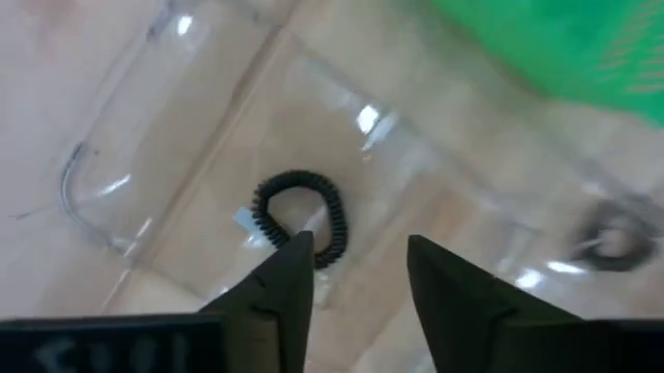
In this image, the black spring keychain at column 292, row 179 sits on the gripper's left.
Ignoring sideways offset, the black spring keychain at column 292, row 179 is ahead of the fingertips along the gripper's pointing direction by 72 mm.
